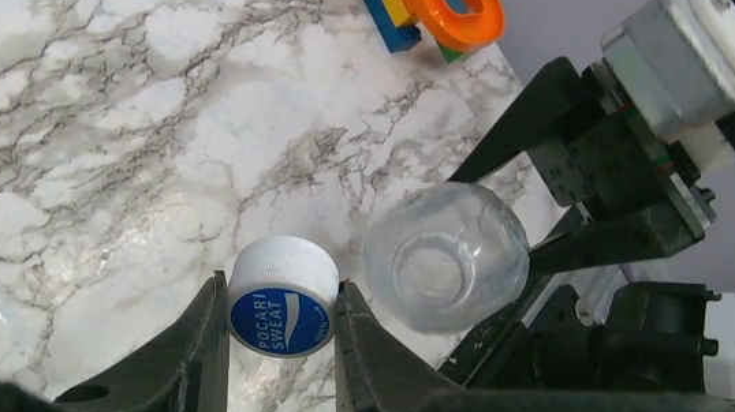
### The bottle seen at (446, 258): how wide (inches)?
2.9 inches.

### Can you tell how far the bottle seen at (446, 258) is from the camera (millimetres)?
220 millimetres.

